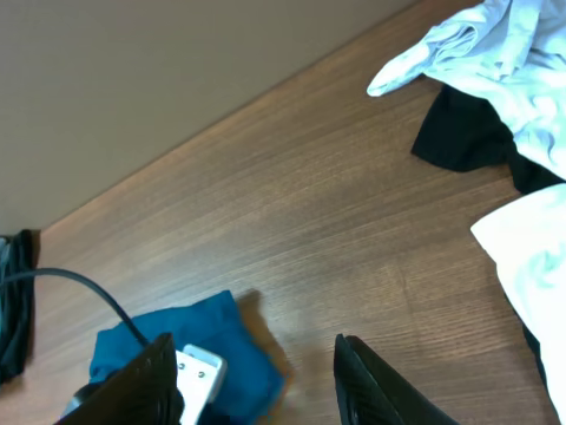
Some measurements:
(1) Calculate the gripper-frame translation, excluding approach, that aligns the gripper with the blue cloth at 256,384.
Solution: Left by 1 cm and down by 26 cm.
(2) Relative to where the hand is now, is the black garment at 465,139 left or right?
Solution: Right.
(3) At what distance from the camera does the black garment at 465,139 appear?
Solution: 37 cm.
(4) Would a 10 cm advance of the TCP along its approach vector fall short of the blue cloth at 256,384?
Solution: Yep.
